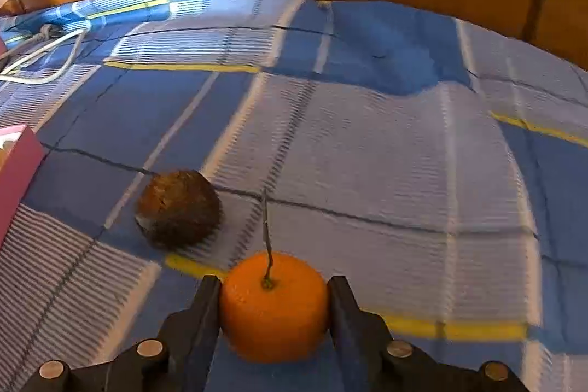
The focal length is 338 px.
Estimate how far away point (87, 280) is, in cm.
14.5
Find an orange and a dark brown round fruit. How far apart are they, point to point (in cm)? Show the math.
Orange: at (274, 313), depth ≈ 9.7 cm
Dark brown round fruit: at (177, 207), depth ≈ 14.6 cm
Difference in the image plane ≈ 5.2 cm
Depth difference = 14.6 - 9.7 = 4.9 cm
Distance = √(difference in the image plane² + depth difference²) = √(5.2² + 4.9²) = 7.1 cm
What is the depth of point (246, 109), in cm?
21.7
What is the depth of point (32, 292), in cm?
14.0
